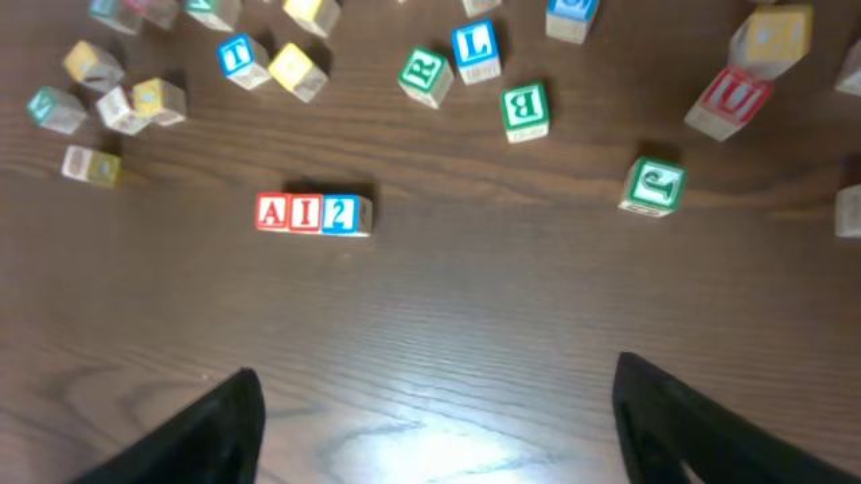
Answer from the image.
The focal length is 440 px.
**Question:** A pointer held at the yellow block at x=291, y=66 should indicate the wooden block at x=425, y=79. Which way in the image does it aim horizontally, left or right?
**Answer:** right

**Question:** Reading the image from left to right, which do you come to first, the yellow block at x=291, y=66 or the wooden block at x=425, y=79?
**Answer:** the yellow block

